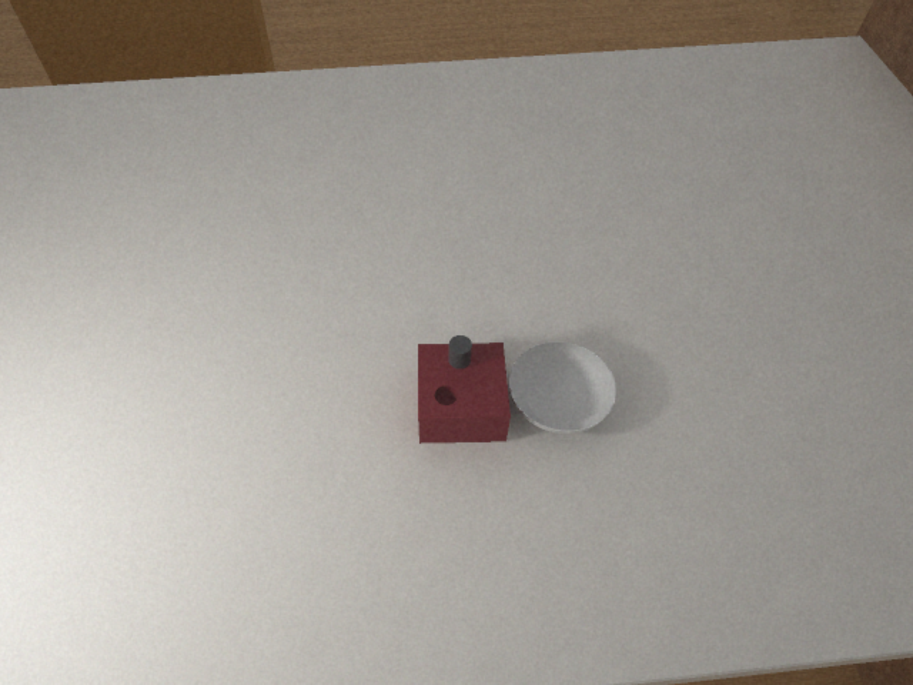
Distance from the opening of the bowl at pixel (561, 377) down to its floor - 2.9 cm
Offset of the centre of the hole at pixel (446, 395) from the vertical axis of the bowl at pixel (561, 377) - 13.9 cm
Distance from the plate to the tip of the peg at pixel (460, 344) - 3.0 cm
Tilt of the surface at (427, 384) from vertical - 89°
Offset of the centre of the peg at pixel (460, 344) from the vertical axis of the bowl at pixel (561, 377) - 12.0 cm
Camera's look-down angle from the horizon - 54°
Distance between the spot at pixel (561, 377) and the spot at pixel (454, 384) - 15.0 cm
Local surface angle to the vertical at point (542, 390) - 90°
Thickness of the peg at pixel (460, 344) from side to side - 2.6 cm
